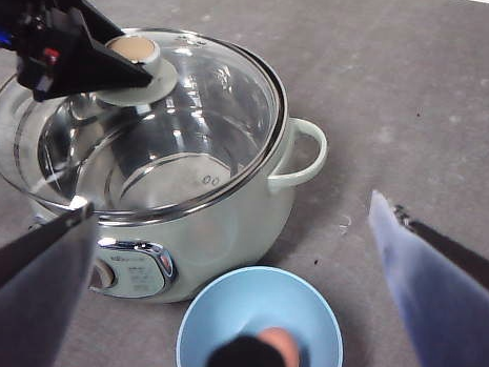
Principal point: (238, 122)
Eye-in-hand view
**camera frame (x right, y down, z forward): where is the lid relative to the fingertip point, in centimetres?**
(-9.6, 1.5, 36.8)

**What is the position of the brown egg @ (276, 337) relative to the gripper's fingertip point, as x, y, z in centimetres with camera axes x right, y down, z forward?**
(2.9, 13.8, 22.9)

